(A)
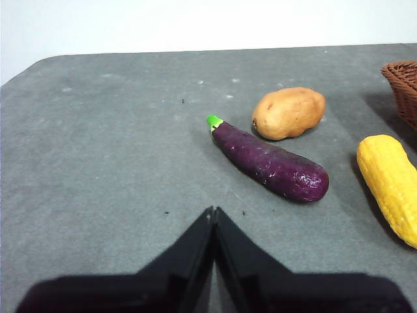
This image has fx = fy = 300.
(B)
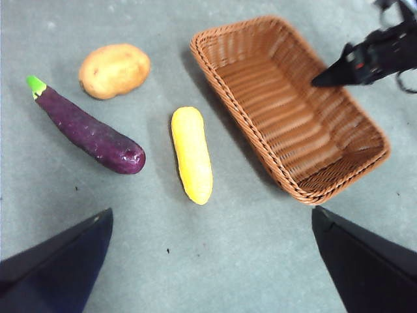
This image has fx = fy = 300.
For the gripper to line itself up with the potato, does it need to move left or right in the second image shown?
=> left
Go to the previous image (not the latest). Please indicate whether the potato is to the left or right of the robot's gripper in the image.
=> right
